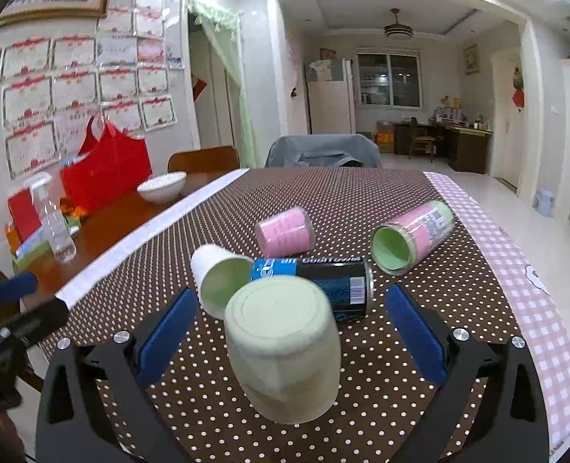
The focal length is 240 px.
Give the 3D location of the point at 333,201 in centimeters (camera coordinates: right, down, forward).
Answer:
(10.5, -6.5, 50.8)

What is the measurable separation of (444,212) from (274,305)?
0.291 metres

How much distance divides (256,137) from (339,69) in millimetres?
2033

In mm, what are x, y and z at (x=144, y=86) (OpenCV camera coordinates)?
(-811, -809, 993)

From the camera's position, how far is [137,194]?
0.770m

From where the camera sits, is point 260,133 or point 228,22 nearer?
point 228,22

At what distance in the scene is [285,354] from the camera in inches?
4.03

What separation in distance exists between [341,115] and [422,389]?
153.47 inches

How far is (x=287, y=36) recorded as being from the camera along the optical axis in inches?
91.84

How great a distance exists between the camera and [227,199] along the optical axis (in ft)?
1.918

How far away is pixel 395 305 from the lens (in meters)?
0.100

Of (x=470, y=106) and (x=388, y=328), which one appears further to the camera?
(x=470, y=106)

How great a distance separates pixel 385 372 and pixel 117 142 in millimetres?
1066

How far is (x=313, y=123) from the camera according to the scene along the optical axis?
11.826ft

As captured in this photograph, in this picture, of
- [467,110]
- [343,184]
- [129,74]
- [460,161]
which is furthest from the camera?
[467,110]

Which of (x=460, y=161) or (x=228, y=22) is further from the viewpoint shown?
(x=460, y=161)

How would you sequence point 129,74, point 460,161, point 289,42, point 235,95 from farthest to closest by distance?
1. point 460,161
2. point 289,42
3. point 235,95
4. point 129,74

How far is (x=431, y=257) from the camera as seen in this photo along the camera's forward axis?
0.295 m

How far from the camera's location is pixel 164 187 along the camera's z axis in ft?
1.996

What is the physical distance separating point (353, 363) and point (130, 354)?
0.184m

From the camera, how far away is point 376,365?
17.7cm

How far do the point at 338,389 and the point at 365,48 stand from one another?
5.363 metres

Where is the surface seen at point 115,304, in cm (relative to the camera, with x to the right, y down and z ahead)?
(-24.1, 10.7, 26.6)
